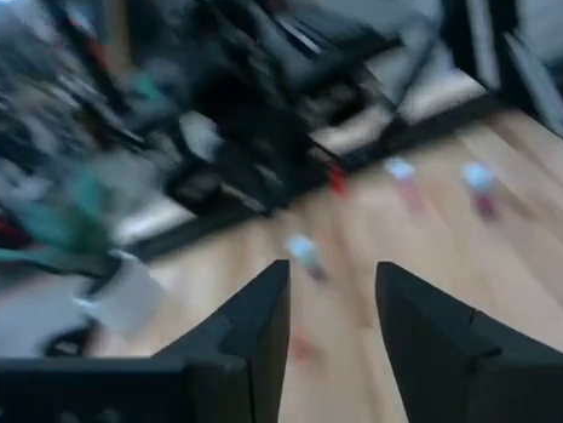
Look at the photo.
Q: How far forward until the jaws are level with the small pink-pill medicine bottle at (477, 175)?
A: 31.4 cm.
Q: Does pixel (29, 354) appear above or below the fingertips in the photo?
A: Below.
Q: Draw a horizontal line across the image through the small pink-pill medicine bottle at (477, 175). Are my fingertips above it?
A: No.
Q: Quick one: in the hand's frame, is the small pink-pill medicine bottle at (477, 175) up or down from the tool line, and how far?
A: Down by 5.5 cm.
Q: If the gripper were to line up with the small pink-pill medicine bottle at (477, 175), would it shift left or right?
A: Right.
